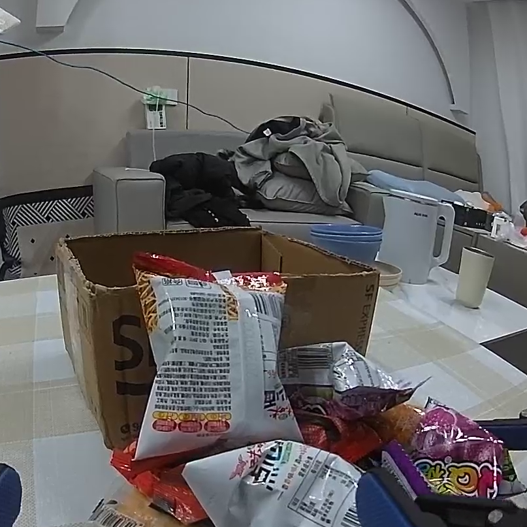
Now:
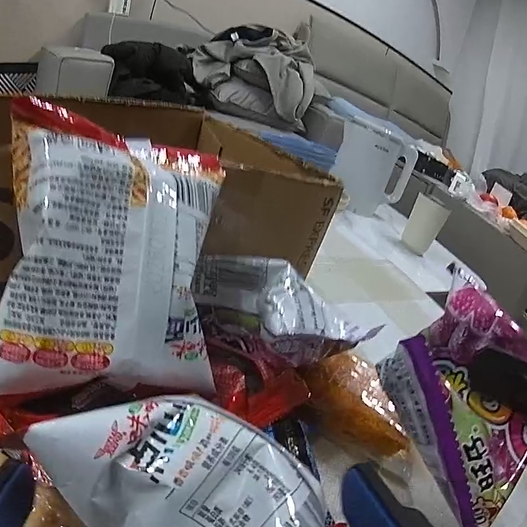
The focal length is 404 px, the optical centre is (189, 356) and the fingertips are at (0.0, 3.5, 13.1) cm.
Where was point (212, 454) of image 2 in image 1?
[304, 467]
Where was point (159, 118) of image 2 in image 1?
[226, 239]
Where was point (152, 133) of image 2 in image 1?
[227, 259]
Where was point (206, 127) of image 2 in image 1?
[266, 241]
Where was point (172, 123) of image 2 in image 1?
[238, 242]
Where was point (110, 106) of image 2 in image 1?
[185, 236]
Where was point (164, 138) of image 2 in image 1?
[235, 256]
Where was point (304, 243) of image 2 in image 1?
[358, 325]
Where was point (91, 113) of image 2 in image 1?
[174, 246]
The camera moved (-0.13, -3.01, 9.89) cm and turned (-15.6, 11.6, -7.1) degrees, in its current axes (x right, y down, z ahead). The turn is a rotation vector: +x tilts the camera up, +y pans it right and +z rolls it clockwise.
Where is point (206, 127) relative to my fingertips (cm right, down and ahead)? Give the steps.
Same point in image 1: (266, 241)
Lens distortion: too large to triangulate
Estimated depth ≈ 27.9 cm
Right of the camera ≈ 1.3 cm
Down from the camera ≈ -17.9 cm
Offset = (right, down, depth) - fingertips = (1.3, -17.9, 27.9) - (0.0, 3.5, 13.1) = (1.3, -21.4, 14.8) cm
Between the fingers? no
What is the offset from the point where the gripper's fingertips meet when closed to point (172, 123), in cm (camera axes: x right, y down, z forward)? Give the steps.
Same point in image 1: (238, 242)
Lens distortion: too large to triangulate
Estimated depth ≈ 27.8 cm
Right of the camera ≈ -1.3 cm
Down from the camera ≈ -18.2 cm
Offset = (right, down, depth) - fingertips = (-1.3, -18.2, 27.8) - (0.0, 3.5, 13.1) = (-1.3, -21.7, 14.7) cm
Between the fingers? no
